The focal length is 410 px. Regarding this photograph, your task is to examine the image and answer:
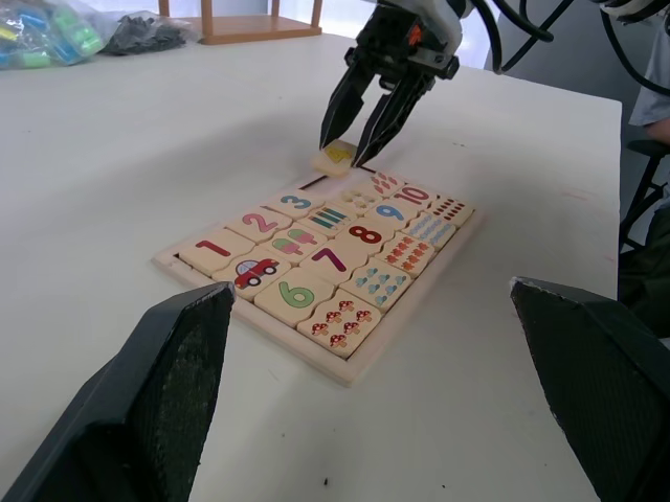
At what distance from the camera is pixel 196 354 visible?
76 mm

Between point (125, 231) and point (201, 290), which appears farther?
point (125, 231)

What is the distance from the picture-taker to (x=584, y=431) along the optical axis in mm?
74

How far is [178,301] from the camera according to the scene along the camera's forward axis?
0.079m

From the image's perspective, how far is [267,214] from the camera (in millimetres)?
264

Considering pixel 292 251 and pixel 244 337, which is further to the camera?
pixel 292 251

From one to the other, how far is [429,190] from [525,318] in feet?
0.791

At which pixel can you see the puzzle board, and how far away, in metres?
(313, 282), 0.214 metres

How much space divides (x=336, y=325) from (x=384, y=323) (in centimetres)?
2.5

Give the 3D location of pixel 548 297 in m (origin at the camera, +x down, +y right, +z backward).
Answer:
(0.010, 0.045, -0.086)

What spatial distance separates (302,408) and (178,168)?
217mm

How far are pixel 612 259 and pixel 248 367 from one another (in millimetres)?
259

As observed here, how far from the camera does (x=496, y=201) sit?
335 millimetres

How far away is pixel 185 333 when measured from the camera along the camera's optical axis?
0.235 feet

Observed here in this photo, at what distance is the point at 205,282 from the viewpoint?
8.08 inches

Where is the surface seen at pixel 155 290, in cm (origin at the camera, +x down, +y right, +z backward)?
(1.9, -8.6, -19.8)

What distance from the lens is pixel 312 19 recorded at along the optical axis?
2.821ft

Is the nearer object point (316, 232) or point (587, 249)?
point (316, 232)
